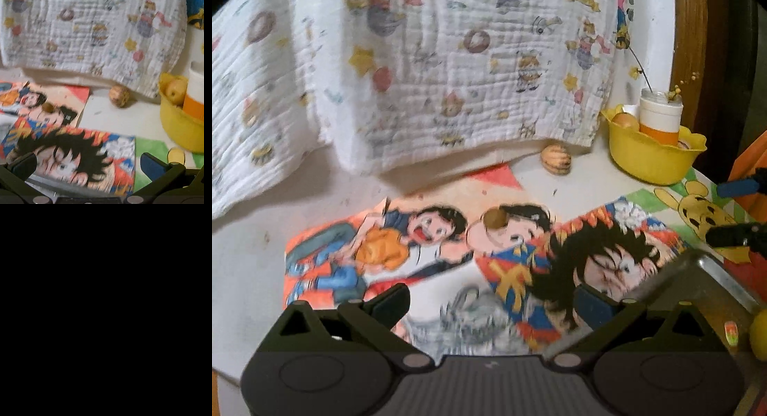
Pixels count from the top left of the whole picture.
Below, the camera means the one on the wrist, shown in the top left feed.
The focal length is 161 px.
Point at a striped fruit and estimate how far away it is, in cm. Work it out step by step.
Location: (119, 96)
Opposite edges: (109, 90), (127, 101)
Span in the image = √((127 − 109)² + (101 − 90)²) = 21 px
Real span ≈ 5.5 cm
Distance from the camera = focal length × real span / span in the image = 161 × 5.5 / 21 = 42.2 cm
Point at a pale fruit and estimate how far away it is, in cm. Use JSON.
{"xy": [175, 92], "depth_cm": 29.7}
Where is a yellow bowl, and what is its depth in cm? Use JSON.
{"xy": [192, 137], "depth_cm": 24.2}
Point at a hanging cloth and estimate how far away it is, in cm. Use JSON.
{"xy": [87, 21], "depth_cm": 32.2}
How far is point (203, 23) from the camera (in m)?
0.260
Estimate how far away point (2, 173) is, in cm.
7.2
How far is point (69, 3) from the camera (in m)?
0.303
